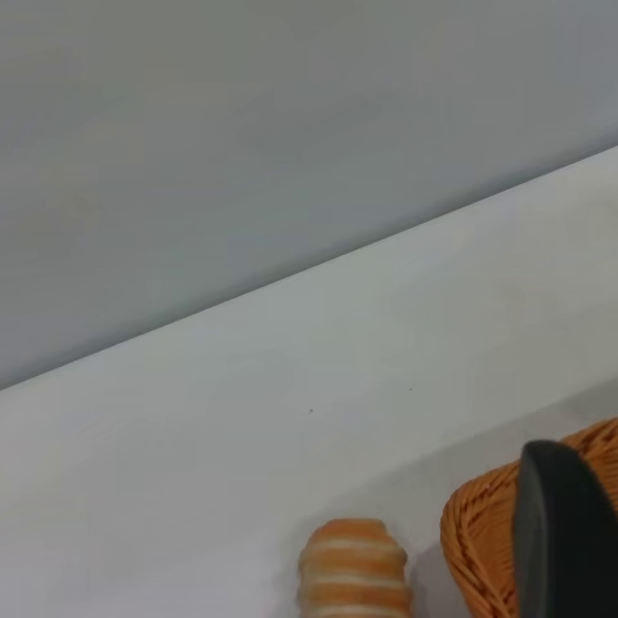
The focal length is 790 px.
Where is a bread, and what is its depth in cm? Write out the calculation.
Position in the image: (355, 581)
Edge pixels: (299, 568), (404, 568)
Apparent span = 404 - 299 = 105 px
Physical span ~ 6.0 cm
Depth = focal length * physical span / apparent span = 790 * 6.0 / 105 = 45.1 cm
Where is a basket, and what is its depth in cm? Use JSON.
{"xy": [482, 514], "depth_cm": 40.4}
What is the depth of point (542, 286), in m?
0.61
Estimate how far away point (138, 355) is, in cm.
59.2
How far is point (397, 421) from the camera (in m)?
0.54
